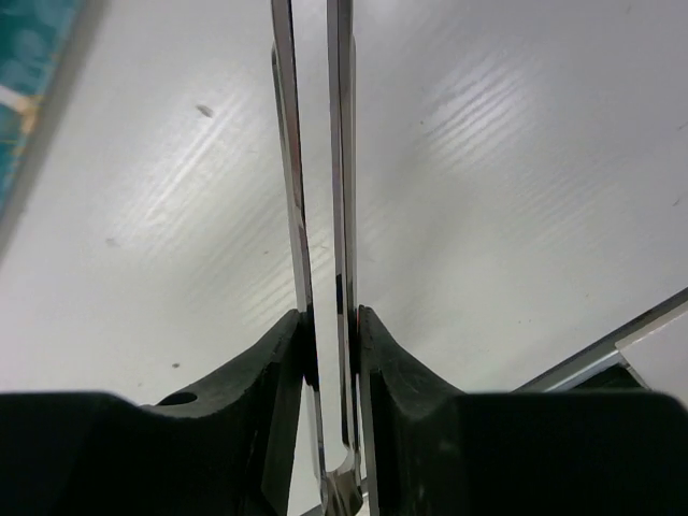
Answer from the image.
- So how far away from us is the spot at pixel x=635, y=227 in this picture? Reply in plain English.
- Its depth is about 21.2cm.
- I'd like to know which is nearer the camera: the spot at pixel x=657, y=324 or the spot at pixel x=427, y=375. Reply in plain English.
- the spot at pixel x=427, y=375
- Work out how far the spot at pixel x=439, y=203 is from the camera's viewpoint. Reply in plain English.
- The camera is 20.5cm from the spot at pixel x=439, y=203.
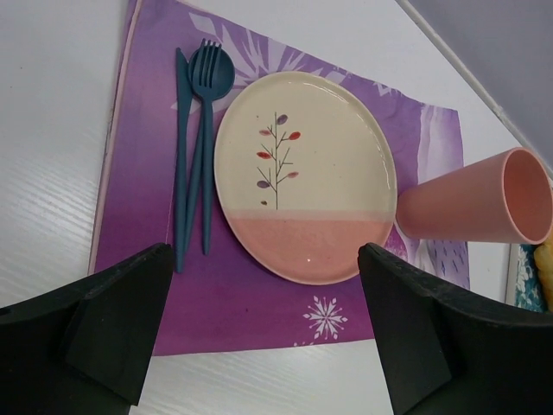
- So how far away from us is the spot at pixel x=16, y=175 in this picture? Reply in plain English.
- Its depth is about 22.3cm.
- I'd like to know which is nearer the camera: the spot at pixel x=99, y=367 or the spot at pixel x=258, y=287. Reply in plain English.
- the spot at pixel x=99, y=367
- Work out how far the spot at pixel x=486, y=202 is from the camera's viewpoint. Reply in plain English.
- The camera is 28.5cm from the spot at pixel x=486, y=202.
